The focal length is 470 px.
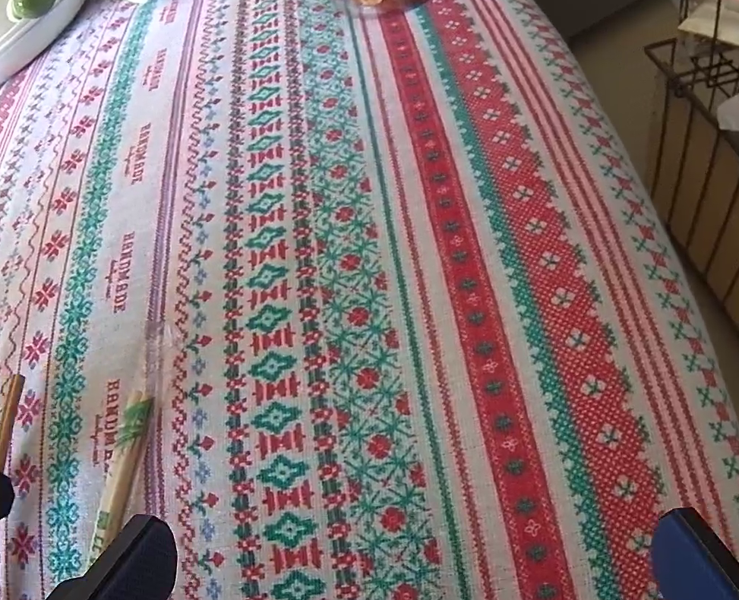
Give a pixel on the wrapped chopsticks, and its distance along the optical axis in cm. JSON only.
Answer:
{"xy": [126, 448], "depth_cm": 18.0}

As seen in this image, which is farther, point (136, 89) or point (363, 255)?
point (136, 89)

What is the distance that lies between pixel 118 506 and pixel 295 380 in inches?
3.05

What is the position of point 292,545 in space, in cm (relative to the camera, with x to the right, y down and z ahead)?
(-2.4, 7.1, 15.3)

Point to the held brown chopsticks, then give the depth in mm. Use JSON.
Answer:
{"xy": [1, 433], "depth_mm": 193}

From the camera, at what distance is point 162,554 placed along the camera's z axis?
0.100 m

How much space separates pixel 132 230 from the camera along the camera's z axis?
0.778ft

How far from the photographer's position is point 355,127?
23.1 cm

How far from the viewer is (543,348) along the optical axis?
0.526 feet

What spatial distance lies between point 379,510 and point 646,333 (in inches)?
3.73

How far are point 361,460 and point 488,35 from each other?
201 mm

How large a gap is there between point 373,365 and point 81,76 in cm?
30.3

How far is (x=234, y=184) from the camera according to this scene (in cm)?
23.3

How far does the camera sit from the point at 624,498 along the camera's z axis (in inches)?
5.23

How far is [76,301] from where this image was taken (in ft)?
0.738

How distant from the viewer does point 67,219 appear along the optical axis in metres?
0.256

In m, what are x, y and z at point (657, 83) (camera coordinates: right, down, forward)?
(0.211, -0.168, 0.362)

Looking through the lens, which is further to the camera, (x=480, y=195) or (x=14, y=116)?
(x=14, y=116)

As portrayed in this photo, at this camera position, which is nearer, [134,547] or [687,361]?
[134,547]
